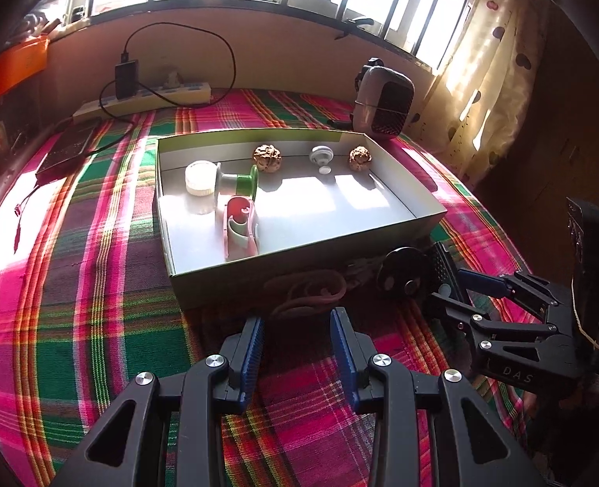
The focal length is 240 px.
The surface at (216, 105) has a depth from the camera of 13.2 inches.
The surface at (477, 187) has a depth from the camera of 28.1 inches.
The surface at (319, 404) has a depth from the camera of 4.1 inches.
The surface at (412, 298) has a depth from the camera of 6.6 inches.
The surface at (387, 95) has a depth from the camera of 12.2 inches.
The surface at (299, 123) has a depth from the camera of 13.6 inches.
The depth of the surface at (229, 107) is 13.4 inches.
